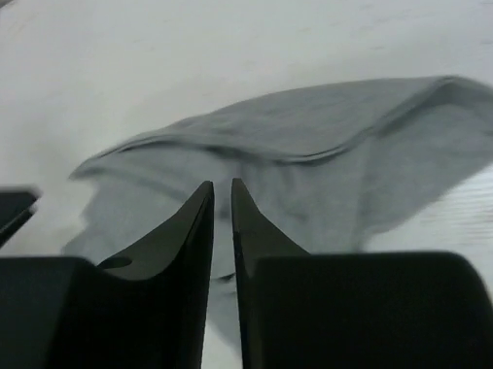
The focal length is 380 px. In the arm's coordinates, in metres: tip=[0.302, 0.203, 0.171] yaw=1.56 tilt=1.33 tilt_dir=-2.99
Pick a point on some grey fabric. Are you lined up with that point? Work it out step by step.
Grey fabric: at (337, 162)
Where the gripper would land, going straight down: (349, 238)
Offset right in the image: about -0.001 m
Offset up in the image: about 0.055 m
Image right, in the arm's axes = (cos(yaw), sin(yaw)) = (cos(1.56), sin(1.56)) = (0.011, 1.000)
Image up, in the arm's axes = (-sin(yaw), cos(yaw)) = (-1.000, 0.011)
Move = offset right * image right + offset up * image up = -0.001 * (0.011, 1.000) + 0.055 * (-1.000, 0.011) = (-0.055, 0.000) m
Goal = tip + move = (0.302, 0.203) + (-0.055, 0.000) = (0.247, 0.203) m
Distance to move = sqrt((-0.055)^2 + 0.000^2) = 0.055 m
Lined up (within 0.02 m)? 0.055 >= 0.02, so no
